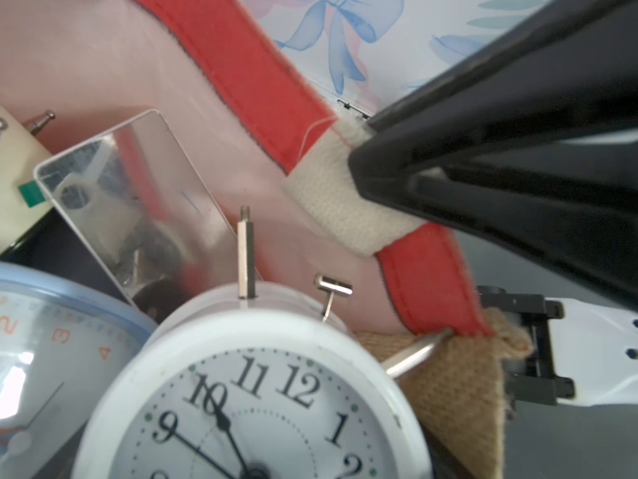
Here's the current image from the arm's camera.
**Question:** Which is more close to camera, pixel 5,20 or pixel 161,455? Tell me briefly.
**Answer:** In the depth comparison of pixel 5,20 and pixel 161,455, the closer one is pixel 161,455.

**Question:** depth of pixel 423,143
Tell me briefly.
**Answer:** The camera is separated from pixel 423,143 by 3.4 in.

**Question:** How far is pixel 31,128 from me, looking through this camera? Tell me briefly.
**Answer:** The range from the camera to pixel 31,128 is 5.0 in.

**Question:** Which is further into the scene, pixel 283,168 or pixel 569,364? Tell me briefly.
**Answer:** Out of pixel 283,168 and pixel 569,364, the one further from the camera is pixel 569,364.

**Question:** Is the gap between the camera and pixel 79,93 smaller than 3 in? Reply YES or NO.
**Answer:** NO

